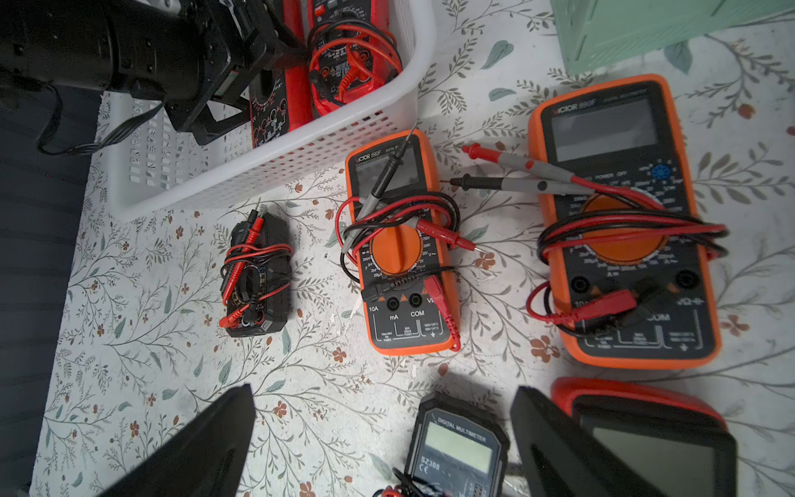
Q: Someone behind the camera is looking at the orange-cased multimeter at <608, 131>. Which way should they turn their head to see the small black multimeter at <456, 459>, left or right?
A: left
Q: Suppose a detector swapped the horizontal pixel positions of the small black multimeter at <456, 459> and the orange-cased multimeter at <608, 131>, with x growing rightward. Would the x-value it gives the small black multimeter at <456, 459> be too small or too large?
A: too large
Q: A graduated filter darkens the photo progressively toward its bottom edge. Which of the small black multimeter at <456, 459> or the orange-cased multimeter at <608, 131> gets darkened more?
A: the small black multimeter
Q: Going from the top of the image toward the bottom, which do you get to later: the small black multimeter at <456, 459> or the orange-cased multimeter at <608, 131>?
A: the small black multimeter
